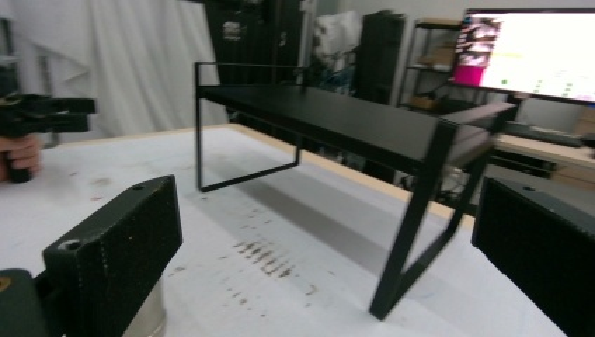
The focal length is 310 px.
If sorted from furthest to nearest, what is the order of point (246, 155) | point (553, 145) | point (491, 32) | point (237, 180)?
point (491, 32) → point (553, 145) → point (246, 155) → point (237, 180)

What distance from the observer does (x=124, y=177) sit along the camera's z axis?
460mm

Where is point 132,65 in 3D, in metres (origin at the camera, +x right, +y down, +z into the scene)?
(-0.908, -0.565, 1.672)

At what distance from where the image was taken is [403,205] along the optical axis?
47.4 cm

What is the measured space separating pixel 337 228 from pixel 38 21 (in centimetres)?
176.5

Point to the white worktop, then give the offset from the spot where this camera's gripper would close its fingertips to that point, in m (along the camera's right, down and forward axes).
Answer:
(239,211), offset (-0.086, 0.052, 0.295)

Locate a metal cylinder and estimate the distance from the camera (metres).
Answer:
[149,319], 0.206 metres

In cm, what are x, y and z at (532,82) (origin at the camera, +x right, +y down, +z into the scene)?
(103.2, -37.5, 132.6)

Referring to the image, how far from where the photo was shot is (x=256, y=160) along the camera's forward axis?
0.586 metres

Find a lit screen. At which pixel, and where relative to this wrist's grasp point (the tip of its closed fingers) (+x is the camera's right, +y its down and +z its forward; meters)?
(533, 54), offset (1.012, -0.497, 1.193)

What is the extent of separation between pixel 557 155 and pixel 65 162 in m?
1.369

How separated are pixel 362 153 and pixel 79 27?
180.7 centimetres

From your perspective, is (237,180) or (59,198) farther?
(237,180)

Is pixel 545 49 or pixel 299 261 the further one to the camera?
pixel 545 49

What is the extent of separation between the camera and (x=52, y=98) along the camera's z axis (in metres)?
0.424

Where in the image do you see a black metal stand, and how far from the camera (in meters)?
[351, 129], 0.280 meters

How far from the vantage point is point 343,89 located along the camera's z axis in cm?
239.7

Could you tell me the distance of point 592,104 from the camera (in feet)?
3.992

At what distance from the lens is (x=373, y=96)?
7.939ft

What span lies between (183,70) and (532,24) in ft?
5.943

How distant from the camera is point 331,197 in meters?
0.476
